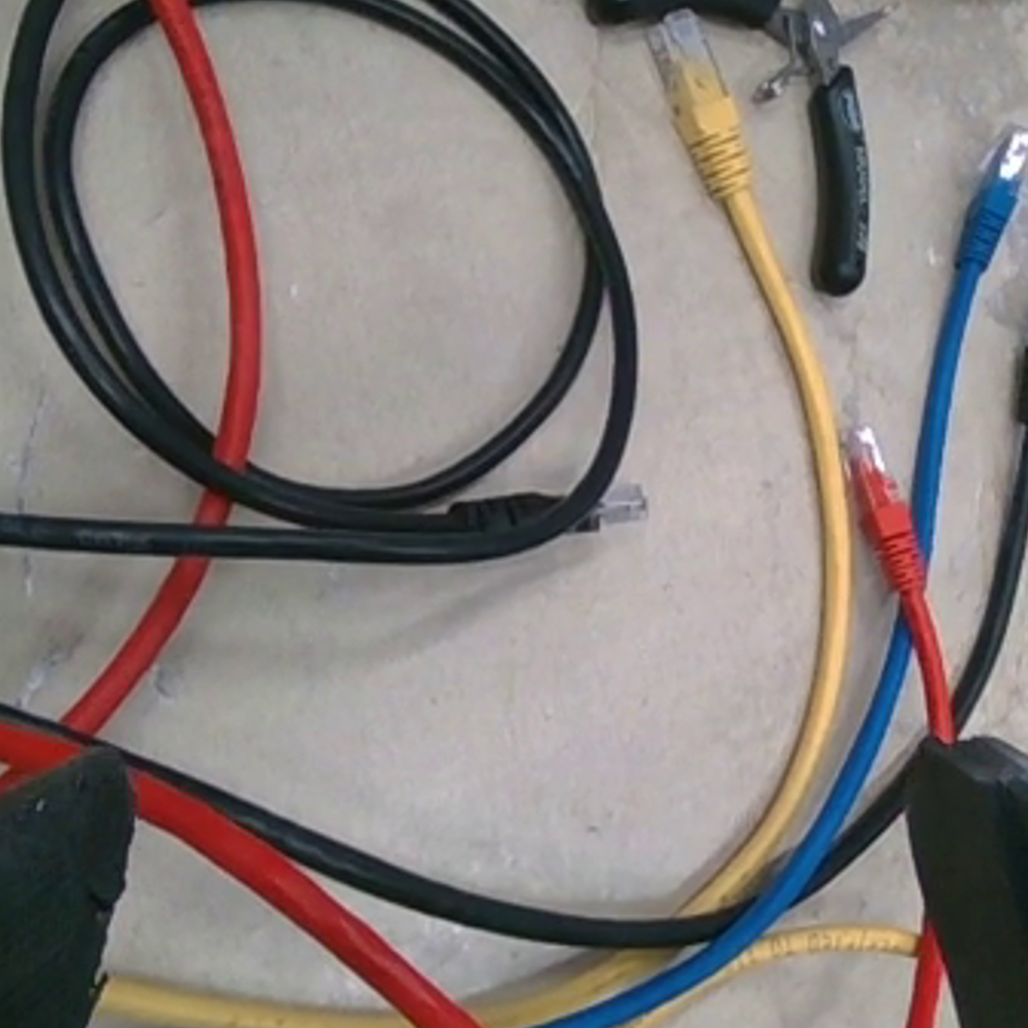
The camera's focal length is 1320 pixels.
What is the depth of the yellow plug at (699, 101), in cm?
31.1
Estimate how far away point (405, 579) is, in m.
0.270
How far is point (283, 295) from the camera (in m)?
0.261
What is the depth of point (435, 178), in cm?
28.2
